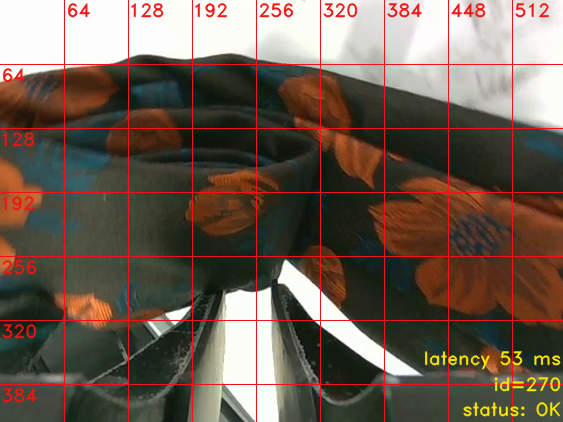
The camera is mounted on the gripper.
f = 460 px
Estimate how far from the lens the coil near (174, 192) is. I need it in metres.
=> 0.103 m
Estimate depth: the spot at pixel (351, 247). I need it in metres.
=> 0.123 m
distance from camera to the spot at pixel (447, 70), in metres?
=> 0.099 m
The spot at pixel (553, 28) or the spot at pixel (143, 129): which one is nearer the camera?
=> the spot at pixel (553, 28)
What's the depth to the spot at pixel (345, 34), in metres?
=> 0.113 m
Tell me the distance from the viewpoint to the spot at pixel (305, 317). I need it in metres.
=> 0.108 m
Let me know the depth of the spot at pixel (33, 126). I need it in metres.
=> 0.110 m
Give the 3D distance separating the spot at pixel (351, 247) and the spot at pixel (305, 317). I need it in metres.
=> 0.025 m
